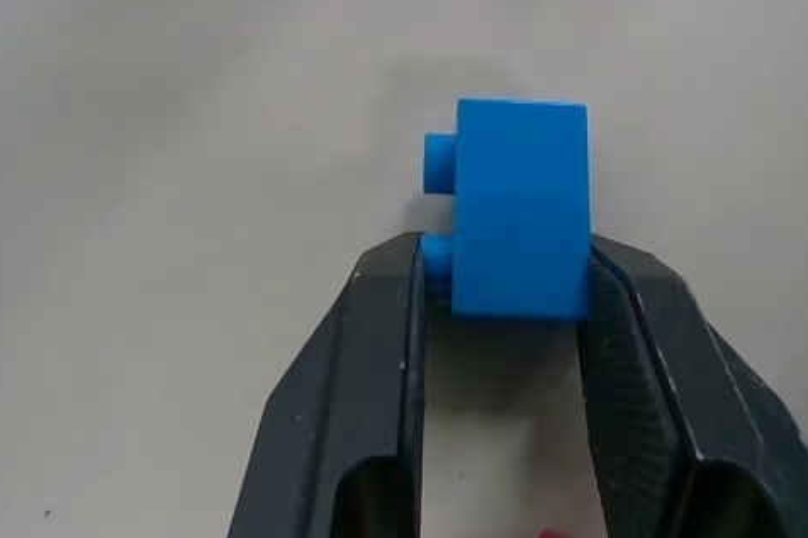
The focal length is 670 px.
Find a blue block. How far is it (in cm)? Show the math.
Position in the image: (520, 207)
Edge pixels: (504, 318), (509, 101)
Apparent size = √((509 - 504)² + (318 - 101)²) = 217 px
Actual size ≈ 2.9 cm
Distance = focal length · actual size / apparent size = 670 · 2.9 / 217 = 9.0 cm
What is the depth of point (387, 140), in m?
0.118
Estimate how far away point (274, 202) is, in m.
0.115
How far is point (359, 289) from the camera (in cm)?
7.4
